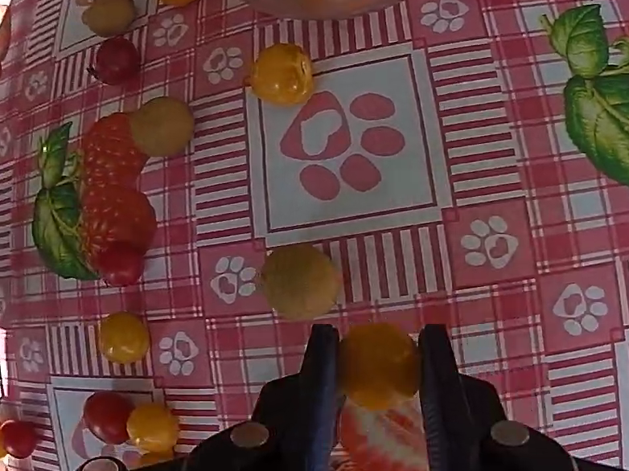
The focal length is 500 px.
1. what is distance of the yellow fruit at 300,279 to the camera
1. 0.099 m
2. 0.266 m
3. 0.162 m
3.
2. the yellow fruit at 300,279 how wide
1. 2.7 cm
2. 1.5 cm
1.
